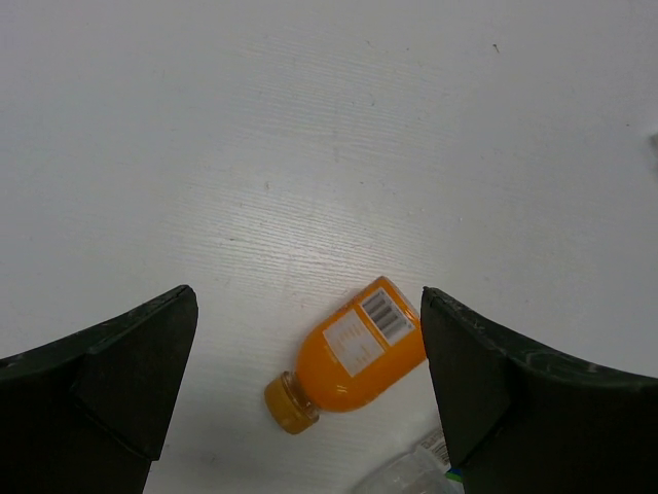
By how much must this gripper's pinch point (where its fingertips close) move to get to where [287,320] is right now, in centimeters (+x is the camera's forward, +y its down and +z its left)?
(16.1, 3.7, 2.1)

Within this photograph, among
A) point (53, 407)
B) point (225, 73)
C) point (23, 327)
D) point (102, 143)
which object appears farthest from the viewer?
point (225, 73)

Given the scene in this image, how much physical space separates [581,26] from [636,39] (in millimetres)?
62

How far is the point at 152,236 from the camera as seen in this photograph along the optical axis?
0.306 metres

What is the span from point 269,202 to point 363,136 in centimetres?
9.9

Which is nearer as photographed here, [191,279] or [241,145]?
[191,279]

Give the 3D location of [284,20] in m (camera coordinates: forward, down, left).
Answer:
(0.352, -0.203, 0.032)

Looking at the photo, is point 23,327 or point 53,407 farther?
point 23,327

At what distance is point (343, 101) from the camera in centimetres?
34.8

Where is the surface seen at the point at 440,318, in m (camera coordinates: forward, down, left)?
(0.124, 0.021, -0.037)

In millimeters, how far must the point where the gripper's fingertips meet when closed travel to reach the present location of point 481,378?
72

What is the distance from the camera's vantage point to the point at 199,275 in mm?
307

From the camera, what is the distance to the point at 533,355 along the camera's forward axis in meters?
0.084

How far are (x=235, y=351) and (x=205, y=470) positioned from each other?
0.085 metres

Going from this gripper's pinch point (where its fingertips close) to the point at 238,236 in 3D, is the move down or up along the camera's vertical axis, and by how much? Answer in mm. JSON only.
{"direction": "up", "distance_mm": 28}

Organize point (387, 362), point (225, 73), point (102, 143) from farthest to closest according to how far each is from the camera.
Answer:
1. point (225, 73)
2. point (102, 143)
3. point (387, 362)

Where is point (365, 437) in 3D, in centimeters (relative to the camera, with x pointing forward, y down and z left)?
(30.4, 14.2, -3.4)

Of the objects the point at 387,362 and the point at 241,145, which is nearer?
the point at 387,362

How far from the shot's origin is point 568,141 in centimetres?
37.4

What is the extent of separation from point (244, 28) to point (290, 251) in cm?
19.9

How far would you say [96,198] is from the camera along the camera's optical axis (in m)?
0.305

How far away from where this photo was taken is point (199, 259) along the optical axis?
0.309 m

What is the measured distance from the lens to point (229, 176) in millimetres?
323

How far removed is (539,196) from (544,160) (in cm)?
3.6

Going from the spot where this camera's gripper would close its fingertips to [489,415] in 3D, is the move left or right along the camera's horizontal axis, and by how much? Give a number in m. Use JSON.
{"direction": "right", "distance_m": 0.043}

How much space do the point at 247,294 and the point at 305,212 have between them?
8.0 cm

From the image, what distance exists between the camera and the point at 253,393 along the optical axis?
11.74 inches
